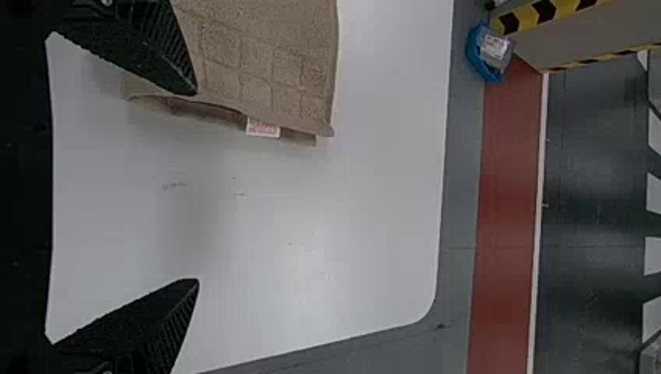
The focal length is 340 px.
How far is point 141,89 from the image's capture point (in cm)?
21.9

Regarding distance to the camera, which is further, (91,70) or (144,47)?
(91,70)

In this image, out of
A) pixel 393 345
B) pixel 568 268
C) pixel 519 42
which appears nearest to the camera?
pixel 393 345

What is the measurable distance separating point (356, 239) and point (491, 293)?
2143mm

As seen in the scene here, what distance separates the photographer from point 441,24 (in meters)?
0.43

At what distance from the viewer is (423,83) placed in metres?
0.41

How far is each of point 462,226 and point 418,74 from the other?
168.4 centimetres

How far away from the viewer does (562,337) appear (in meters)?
2.91

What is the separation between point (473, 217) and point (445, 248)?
32.0 cm

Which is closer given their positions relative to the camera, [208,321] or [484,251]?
[208,321]

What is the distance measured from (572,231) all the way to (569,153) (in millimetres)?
712

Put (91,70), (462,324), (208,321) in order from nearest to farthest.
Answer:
(91,70) → (208,321) → (462,324)

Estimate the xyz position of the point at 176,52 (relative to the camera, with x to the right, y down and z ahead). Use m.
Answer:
(-0.068, -0.057, 0.144)

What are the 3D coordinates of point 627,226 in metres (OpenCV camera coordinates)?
(3.719, 0.526, 4.275)

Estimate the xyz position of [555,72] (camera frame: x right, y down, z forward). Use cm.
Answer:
(182.4, -93.8, 278.0)

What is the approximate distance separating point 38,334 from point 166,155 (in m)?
0.15

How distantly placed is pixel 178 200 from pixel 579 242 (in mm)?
3850

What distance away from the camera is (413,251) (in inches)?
15.90

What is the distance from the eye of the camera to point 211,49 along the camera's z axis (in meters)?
0.25

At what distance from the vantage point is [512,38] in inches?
83.75

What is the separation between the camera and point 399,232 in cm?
38.8

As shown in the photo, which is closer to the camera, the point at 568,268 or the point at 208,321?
the point at 208,321

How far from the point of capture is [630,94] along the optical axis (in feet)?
14.11
